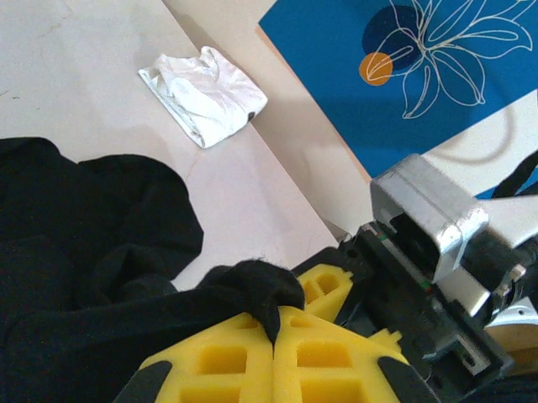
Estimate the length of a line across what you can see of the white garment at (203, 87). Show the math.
True size ≈ 16.3 cm
Endpoints: (180, 58), (238, 130)
Size in the image = √((238 − 180)² + (130 − 58)²) = 92 px
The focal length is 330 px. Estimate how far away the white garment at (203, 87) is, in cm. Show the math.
Depth = focal length × true size ÷ size in the image = 330 × 16.3 ÷ 92 = 58.5 cm
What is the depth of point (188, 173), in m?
0.53
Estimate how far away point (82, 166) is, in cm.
38.7
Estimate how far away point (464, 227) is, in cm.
11.5
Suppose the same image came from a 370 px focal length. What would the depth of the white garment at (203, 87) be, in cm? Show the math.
Depth = focal length × true size ÷ size in the image = 370 × 16.3 ÷ 92 = 65.6 cm
